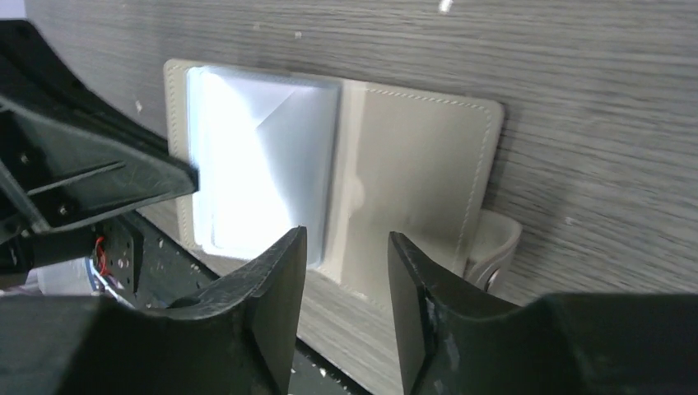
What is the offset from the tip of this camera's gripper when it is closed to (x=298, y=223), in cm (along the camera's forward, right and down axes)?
(3.1, -2.4, -0.4)

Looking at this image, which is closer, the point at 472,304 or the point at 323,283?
the point at 472,304

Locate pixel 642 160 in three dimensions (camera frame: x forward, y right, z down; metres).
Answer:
(0.108, 0.089, -0.012)

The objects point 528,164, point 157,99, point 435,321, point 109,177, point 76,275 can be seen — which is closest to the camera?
point 435,321

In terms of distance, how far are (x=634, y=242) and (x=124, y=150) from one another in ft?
0.697

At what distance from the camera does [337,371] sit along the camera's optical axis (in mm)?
206

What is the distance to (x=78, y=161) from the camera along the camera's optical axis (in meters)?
0.176

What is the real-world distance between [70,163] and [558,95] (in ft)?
0.718

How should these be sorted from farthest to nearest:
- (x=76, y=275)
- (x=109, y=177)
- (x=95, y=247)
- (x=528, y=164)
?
(x=76, y=275)
(x=95, y=247)
(x=109, y=177)
(x=528, y=164)

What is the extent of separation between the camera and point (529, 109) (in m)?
0.125

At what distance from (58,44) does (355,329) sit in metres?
0.469

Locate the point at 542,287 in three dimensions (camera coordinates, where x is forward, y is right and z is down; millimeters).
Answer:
(131, 71, 33)

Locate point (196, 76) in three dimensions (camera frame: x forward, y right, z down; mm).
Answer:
(161, -70, -55)

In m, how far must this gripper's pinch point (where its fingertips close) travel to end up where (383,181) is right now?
0.032

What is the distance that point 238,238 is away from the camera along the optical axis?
0.188m

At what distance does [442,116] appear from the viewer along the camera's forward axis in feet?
0.463

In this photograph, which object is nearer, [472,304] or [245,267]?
[472,304]

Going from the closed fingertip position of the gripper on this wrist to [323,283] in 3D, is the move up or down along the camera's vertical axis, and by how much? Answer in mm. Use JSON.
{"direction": "down", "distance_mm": 31}

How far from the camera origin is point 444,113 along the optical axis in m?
0.141

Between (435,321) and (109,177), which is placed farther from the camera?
(109,177)

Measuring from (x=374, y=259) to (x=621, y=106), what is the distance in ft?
0.372

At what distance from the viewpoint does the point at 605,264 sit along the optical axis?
11.8 centimetres

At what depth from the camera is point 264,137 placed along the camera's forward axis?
16.6 cm

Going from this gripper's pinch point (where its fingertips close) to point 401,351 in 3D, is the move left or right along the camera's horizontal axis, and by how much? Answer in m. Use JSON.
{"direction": "right", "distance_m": 0.018}

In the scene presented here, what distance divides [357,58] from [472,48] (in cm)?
5.3

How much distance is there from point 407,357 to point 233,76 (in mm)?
135

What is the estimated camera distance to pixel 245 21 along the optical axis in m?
0.208
